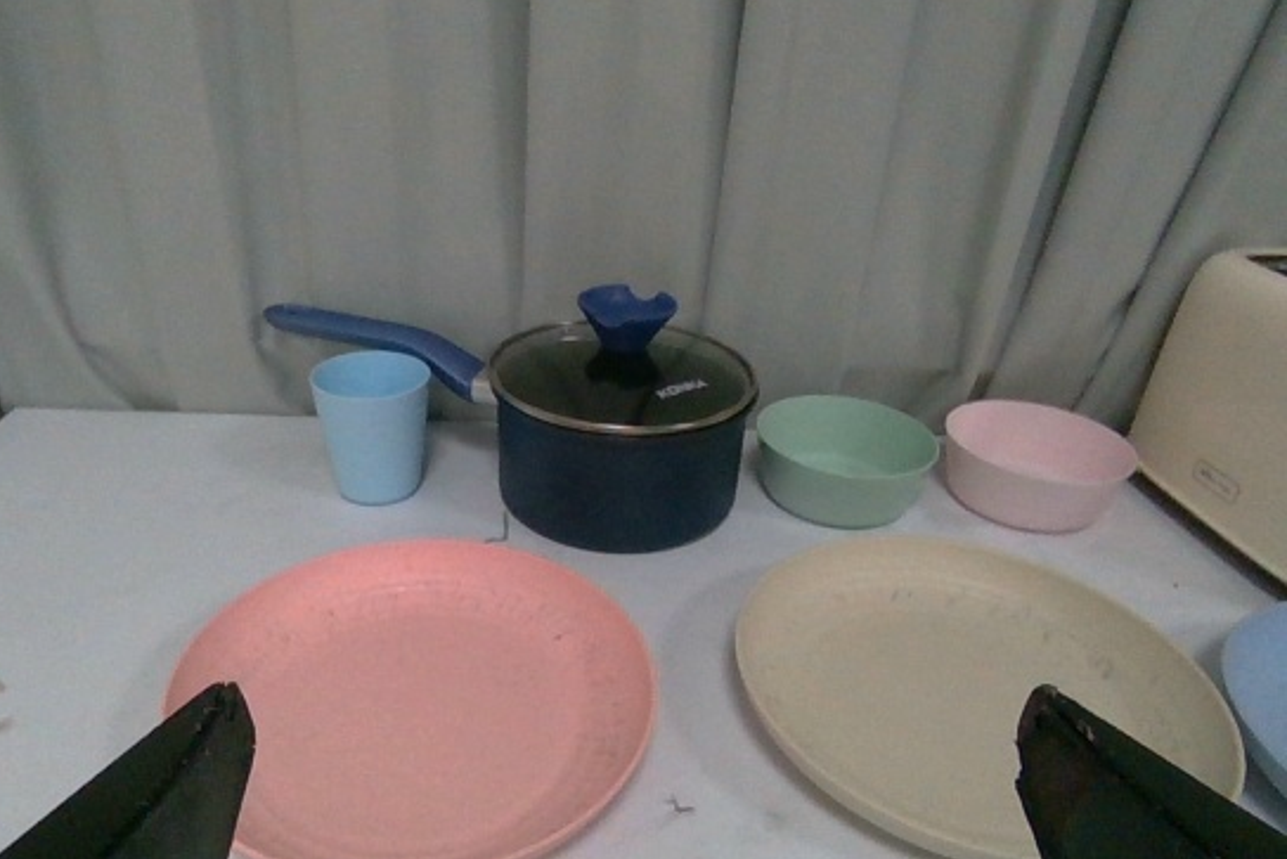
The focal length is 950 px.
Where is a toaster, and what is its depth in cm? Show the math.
Position in the image: (1210, 420)
Edge pixels: (1207, 261), (1207, 526)
Apparent size = 526 - 261 = 265 px
Physical size ≈ 17.3 cm
Distance = focal length · physical size / apparent size = 950 · 17.3 / 265 = 62.0 cm
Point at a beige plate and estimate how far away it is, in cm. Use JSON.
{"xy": [895, 651], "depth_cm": 49.7}
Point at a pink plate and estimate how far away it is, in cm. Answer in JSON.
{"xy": [448, 692], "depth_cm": 46.8}
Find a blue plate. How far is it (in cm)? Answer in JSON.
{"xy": [1257, 644], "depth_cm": 49.7}
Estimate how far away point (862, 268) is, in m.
0.635
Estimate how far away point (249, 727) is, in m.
0.105
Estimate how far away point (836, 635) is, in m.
0.507
